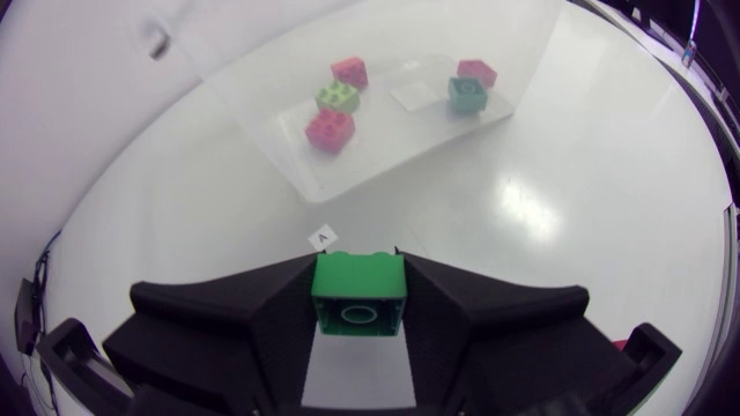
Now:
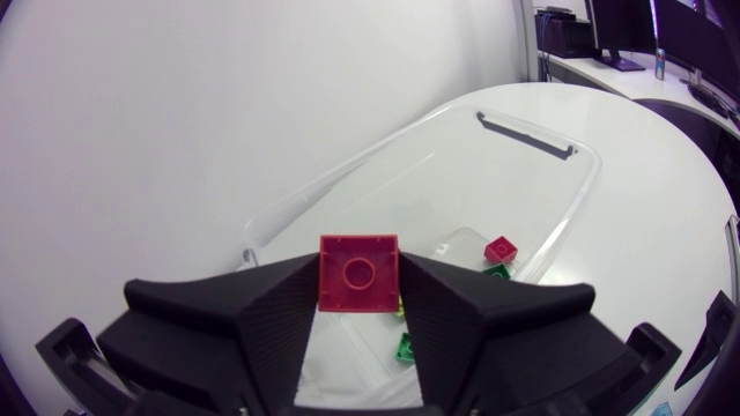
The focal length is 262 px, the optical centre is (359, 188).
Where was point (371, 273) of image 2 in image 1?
moved
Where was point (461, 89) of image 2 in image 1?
out of view
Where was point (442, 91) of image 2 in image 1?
out of view
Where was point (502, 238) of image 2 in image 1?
[479, 62]
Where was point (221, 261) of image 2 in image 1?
[182, 78]
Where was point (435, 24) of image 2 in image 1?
out of view
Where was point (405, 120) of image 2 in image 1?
out of view
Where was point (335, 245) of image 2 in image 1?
moved
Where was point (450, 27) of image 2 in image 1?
out of view
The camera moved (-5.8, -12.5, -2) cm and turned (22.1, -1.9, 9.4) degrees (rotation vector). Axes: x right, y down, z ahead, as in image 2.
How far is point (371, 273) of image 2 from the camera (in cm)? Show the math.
In image 1: it moved, so can't triangulate
Depth by eye ≈ 10.0 cm
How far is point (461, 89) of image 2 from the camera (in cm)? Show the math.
In image 1: out of view, so can't triangulate
Depth by eye ≈ 81.2 cm
